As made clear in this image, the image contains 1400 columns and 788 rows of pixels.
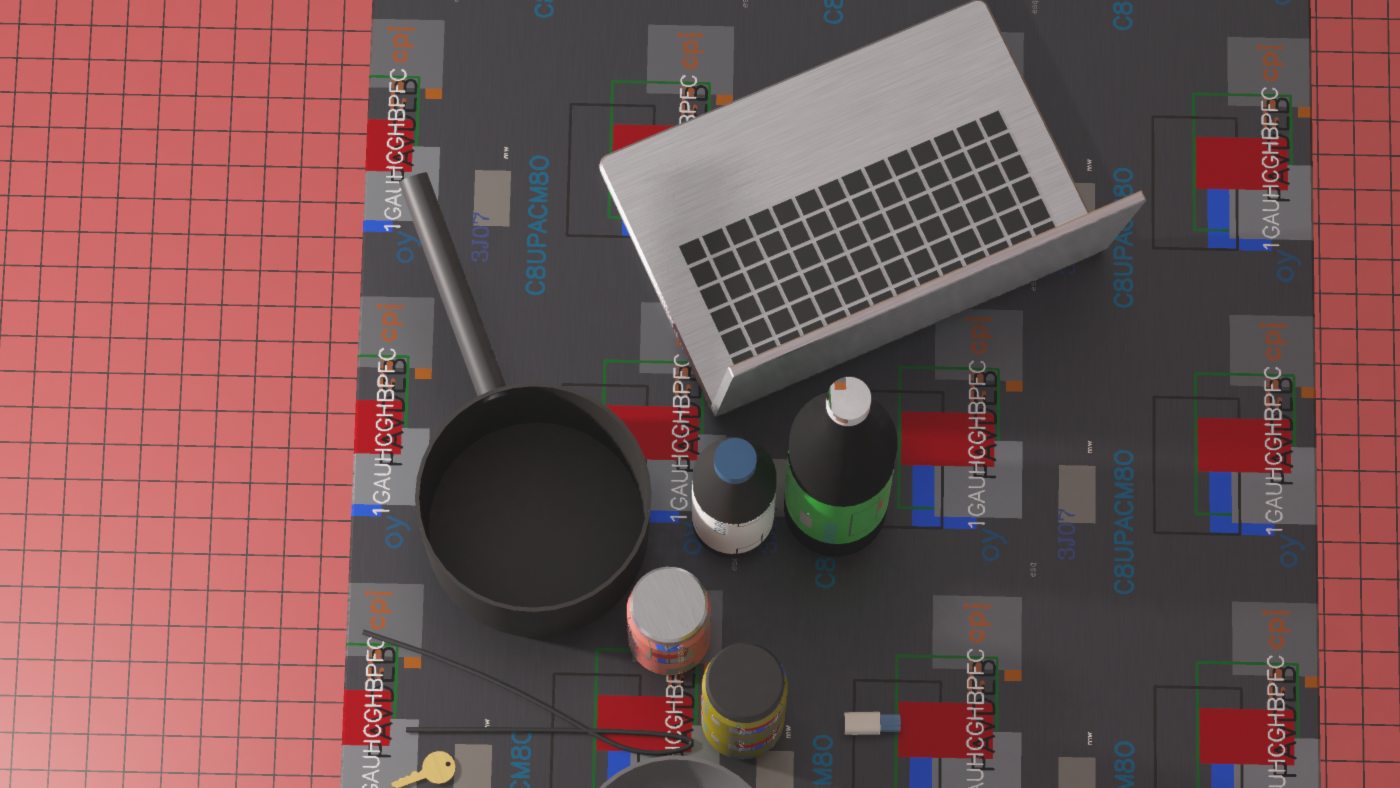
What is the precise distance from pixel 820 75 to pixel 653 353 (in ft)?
0.82

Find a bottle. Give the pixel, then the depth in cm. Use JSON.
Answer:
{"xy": [839, 470], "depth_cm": 340.5}

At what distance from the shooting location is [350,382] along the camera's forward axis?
4548 millimetres

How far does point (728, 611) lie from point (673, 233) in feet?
0.95

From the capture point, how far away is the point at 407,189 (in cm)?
355.2

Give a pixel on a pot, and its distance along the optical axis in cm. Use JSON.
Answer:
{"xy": [524, 480], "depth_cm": 361.5}

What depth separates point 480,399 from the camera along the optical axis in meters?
3.54

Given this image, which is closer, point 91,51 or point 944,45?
point 944,45

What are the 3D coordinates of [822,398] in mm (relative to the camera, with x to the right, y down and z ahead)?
(86, 3, 3427)

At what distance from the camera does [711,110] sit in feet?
12.09

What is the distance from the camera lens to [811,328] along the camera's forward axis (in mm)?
3638

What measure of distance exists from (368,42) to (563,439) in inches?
43.25

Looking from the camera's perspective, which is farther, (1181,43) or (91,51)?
(91,51)

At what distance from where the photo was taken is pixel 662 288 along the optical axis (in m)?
3.65

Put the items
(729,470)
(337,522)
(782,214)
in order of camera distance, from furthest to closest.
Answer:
(337,522)
(782,214)
(729,470)

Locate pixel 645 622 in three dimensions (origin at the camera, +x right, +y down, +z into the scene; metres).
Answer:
(-0.039, 0.162, 3.483)

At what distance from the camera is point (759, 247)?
3656mm

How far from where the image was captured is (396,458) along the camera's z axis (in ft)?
11.89

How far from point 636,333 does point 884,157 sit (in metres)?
0.23
